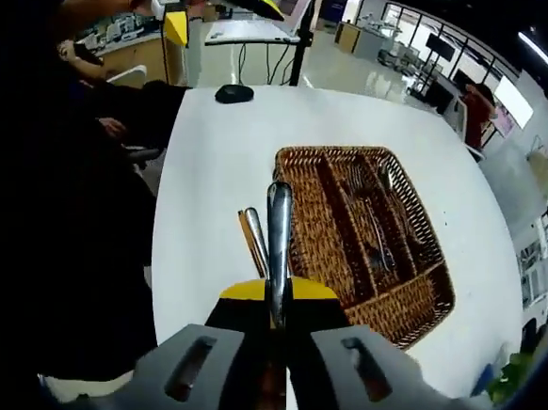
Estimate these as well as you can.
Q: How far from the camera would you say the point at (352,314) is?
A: 0.24 meters
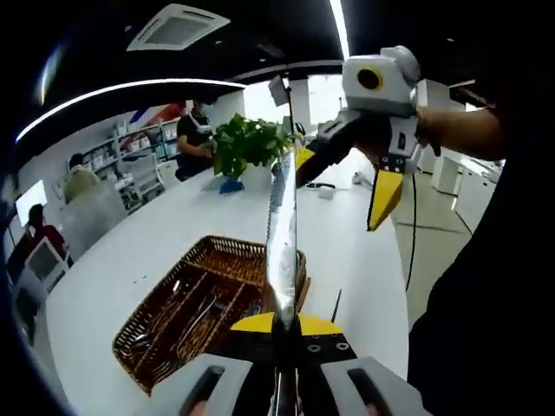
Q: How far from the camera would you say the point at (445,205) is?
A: 1.99 meters
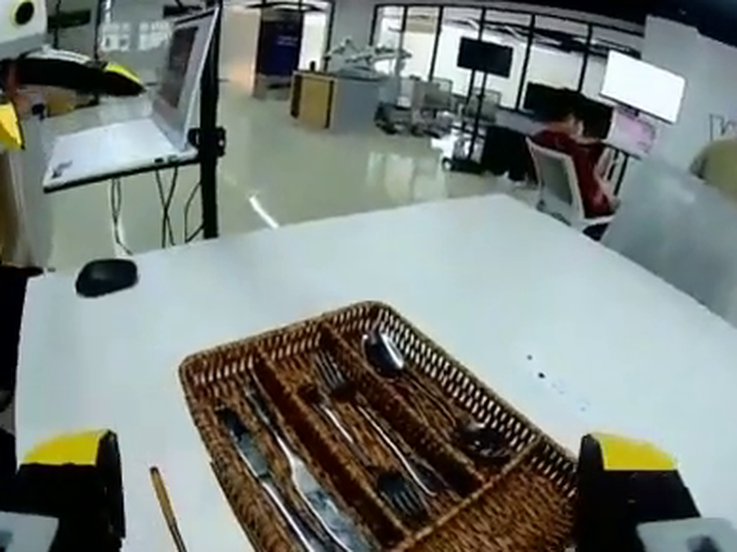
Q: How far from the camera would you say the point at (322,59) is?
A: 5.79 meters
